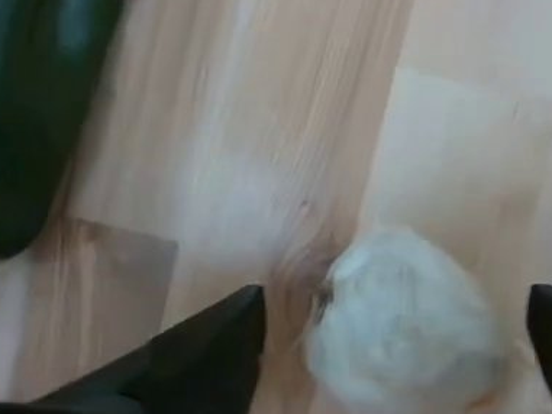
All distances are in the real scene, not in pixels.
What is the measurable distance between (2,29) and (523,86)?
0.397 feet

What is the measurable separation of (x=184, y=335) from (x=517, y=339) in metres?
0.08

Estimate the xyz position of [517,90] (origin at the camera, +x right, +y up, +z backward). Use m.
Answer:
(0.063, 0.031, -0.116)

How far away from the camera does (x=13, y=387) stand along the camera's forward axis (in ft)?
0.44

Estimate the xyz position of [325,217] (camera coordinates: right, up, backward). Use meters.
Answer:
(0.013, -0.003, -0.123)

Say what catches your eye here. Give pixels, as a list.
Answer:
- garlic [403,319]

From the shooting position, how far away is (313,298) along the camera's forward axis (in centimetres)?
12.2

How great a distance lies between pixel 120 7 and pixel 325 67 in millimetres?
55

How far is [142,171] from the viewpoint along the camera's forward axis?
0.13 meters

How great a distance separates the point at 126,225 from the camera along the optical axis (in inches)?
5.20

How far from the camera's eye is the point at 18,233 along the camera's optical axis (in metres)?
0.12

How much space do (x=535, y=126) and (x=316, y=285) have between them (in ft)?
0.23

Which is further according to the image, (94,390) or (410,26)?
(410,26)

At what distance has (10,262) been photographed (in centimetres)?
13.7

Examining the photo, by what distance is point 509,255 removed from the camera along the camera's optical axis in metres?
0.11

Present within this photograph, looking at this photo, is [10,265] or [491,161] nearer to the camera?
[491,161]

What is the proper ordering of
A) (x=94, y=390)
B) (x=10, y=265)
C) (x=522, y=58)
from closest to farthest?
(x=94, y=390), (x=522, y=58), (x=10, y=265)

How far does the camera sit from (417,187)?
119 mm
